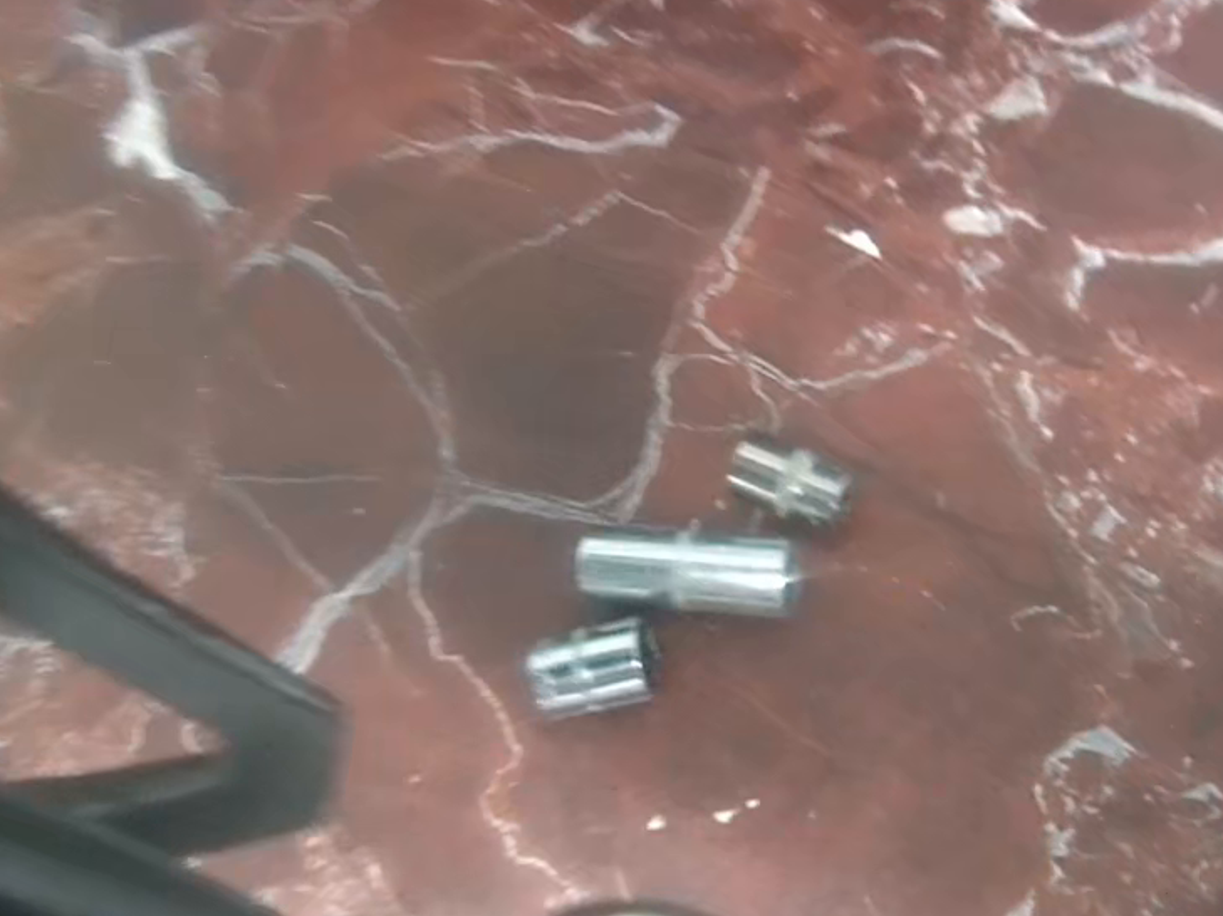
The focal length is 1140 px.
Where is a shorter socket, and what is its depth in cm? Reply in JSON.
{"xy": [589, 673], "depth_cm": 25.6}
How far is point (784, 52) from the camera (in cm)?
30.3
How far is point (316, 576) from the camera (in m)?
0.30
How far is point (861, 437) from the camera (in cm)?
26.2
